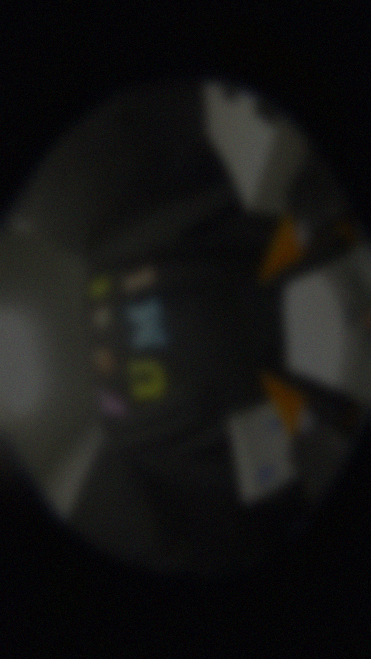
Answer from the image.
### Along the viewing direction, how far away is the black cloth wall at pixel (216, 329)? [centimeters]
117.8cm

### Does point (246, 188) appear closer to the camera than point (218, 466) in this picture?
yes

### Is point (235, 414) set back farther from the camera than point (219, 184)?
yes

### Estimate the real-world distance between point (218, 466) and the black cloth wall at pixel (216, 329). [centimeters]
101.9cm

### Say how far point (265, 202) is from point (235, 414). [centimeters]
126.6cm

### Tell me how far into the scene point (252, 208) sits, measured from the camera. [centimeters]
32.8cm

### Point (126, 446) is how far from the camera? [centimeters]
113.3cm

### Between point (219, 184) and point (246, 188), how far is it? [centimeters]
57.1cm

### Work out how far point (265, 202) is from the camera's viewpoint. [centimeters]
29.2cm

